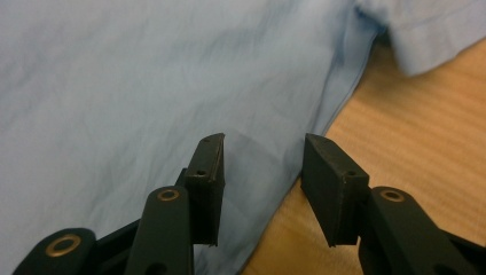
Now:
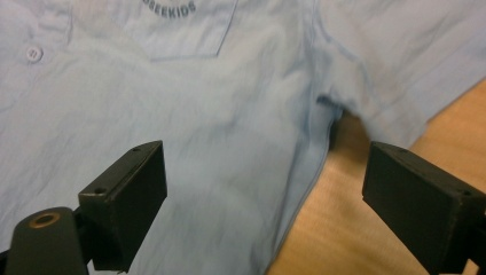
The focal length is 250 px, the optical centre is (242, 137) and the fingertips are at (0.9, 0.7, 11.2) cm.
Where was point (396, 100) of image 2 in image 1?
[431, 18]
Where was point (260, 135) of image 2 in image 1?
[294, 46]
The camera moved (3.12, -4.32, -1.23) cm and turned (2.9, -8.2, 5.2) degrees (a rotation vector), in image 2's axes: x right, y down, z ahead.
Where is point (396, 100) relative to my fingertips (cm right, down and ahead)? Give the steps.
Match in image 1: (431, 18)
Lens distortion: small
Without the rotation = (431, 18) rotated by (-2.9, 8.2, -5.2) degrees = (475, -1)
Disparity in y = -1 − 100 = -101 px
Pixels from centre = -1 − 137 = -138 px
Depth = (focal length × move down − pixels from centre × move ahead) ÷ disparity = (250 × (-4.32) − (-138) × (-1.23)) ÷ (-101) = (-1080 − 169.74) ÷ (-101) = -1249.74 ÷ (-101) = 12.4 cm
Right of the camera = (x − centre x) × depth ÷ focal length = (396 − 242) × 12.4 ÷ 250 = 7.6 cm
Down from the camera = (y − centre y) × depth ÷ focal length = (100 − 137) × 12.4 ÷ 250 = -1.8 cm
From the fingertips = (right, down, depth) − fingertips = (7.6, -1.8, 12.4) − (0.9, 0.7, 11.2) = (6.7, -2.5, 1.2) cm
Would the fingertips close on that exact spot? no
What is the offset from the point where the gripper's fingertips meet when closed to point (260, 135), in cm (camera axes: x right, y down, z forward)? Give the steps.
Match in image 1: (294, 46)
Lens distortion: small
Without the rotation = (294, 46) rotated by (-2.9, 8.2, -5.2) degrees = (323, 51)
Disparity in y = 51 − 135 = -84 px
Pixels from centre = 51 − 137 = -86 px
Depth = (focal length × move down − pixels from centre × move ahead) ÷ disparity = (250 × (-4.32) − (-86) × (-1.23)) ÷ (-84) = (-1080 − 105.78) ÷ (-84) = -1185.78 ÷ (-84) = 14.1 cm
Right of the camera = (x − centre x) × depth ÷ focal length = (260 − 242) × 14.1 ÷ 250 = 1.0 cm
Down from the camera = (y − centre y) × depth ÷ focal length = (135 − 137) × 14.1 ÷ 250 = -0.1 cm
From the fingertips = (right, down, depth) − fingertips = (1.0, -0.1, 14.1) − (0.9, 0.7, 11.2) = (0.1, -0.8, 2.9) cm
Would the fingertips close on that exact spot? no
